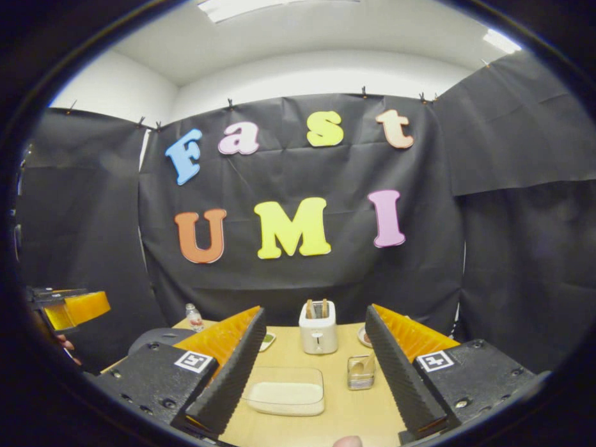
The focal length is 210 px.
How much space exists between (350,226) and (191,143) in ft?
3.542

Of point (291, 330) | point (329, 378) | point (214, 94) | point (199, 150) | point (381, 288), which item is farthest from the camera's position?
point (214, 94)

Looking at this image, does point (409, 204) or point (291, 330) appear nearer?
point (291, 330)

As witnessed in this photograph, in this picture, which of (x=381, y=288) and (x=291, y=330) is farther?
(x=381, y=288)

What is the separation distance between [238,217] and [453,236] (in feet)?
3.888

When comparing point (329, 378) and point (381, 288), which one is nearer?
point (329, 378)

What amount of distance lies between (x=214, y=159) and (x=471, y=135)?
4.689ft

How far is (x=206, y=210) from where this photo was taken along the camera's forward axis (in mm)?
1026

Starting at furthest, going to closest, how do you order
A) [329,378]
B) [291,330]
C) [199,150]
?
[199,150]
[291,330]
[329,378]

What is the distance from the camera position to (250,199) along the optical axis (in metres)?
1.046

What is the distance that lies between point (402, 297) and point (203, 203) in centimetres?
120.7

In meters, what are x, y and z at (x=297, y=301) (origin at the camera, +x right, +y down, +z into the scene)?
(-0.009, 0.440, 0.962)

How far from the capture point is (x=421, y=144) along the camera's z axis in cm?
100.7

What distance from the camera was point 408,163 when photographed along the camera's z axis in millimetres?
1001

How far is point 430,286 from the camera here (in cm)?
90.3

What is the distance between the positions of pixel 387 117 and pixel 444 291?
4.095ft

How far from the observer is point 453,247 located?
0.901 m

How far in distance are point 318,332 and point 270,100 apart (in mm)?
1429

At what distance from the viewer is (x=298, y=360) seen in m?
0.575

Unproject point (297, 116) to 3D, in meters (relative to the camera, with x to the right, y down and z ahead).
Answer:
(-0.018, -0.738, 1.093)

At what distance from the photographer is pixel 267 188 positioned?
105.1 centimetres

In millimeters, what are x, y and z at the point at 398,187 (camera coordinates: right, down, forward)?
(532, -221, 989)

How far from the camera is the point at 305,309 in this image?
2.384ft
